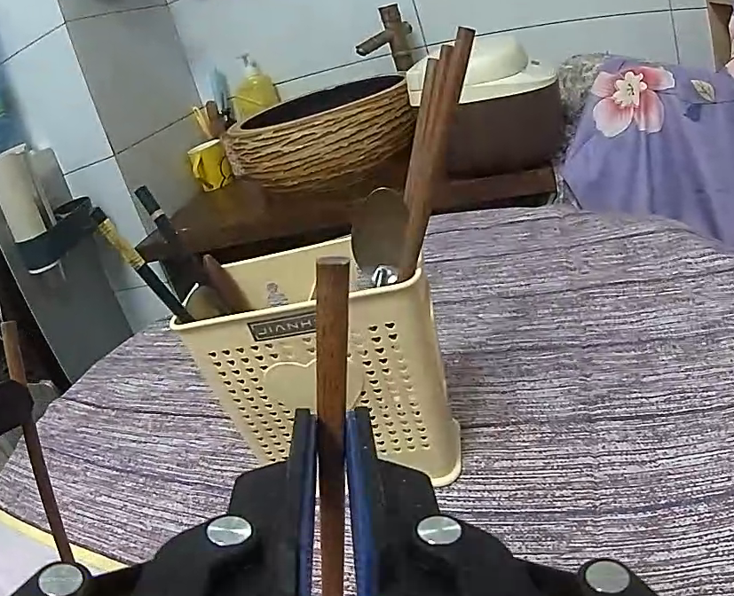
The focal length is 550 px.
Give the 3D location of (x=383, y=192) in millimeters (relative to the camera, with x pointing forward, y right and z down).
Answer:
(293, 9, -57)

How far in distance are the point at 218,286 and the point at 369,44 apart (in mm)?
875

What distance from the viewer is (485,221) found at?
2.150 feet

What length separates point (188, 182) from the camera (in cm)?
121.7

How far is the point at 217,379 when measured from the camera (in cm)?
30.7

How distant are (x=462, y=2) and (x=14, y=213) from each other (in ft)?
3.35

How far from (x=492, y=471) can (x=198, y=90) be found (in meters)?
1.25

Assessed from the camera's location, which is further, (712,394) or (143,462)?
(143,462)

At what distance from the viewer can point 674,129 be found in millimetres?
672

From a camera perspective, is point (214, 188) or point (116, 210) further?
point (214, 188)

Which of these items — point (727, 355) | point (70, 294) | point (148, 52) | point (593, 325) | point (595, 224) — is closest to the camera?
point (727, 355)

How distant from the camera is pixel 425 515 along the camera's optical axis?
0.09 metres

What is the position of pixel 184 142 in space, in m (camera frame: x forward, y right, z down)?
(1.212, -0.432, -0.372)

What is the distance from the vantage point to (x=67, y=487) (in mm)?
418

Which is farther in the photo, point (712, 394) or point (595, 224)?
point (595, 224)

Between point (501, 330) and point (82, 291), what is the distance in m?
0.93

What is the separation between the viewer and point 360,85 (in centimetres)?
111.0

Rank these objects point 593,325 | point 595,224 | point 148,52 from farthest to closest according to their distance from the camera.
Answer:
point 148,52 > point 595,224 > point 593,325

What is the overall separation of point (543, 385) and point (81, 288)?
99.9 centimetres

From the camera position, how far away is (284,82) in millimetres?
1241

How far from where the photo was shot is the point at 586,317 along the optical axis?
0.44 meters

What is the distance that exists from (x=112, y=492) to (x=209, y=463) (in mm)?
92

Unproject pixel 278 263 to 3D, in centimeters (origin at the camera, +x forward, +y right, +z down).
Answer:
(33.9, -5.5, -2.1)
